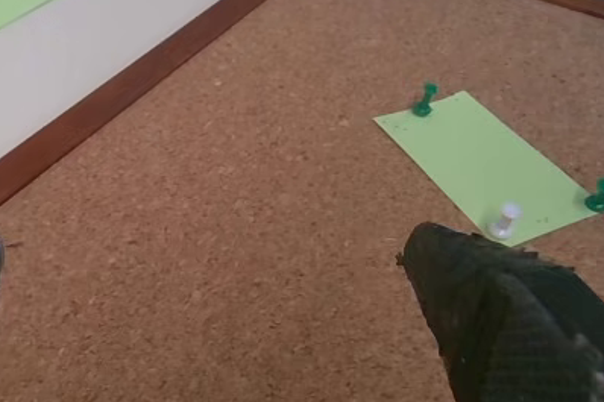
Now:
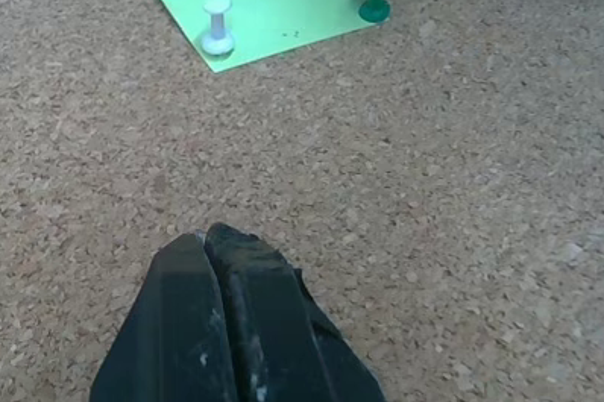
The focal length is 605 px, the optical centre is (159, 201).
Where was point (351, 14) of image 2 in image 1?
[580, 205]
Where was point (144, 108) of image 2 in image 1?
hidden
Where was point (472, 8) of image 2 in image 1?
out of view
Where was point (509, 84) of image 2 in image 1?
out of view
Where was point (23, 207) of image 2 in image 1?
[414, 350]
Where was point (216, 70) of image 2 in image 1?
hidden
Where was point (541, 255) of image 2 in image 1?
out of view
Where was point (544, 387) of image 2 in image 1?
out of view
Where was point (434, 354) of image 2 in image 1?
out of view
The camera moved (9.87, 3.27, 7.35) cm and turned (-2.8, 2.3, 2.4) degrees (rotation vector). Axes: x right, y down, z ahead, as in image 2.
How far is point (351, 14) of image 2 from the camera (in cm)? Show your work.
Match in image 1: (580, 205)
Lens distortion: too large to triangulate
Depth by eye ≈ 15.7 cm
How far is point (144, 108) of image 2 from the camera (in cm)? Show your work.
Match in image 1: hidden, so can't triangulate
Depth by eye ≈ 13.4 cm
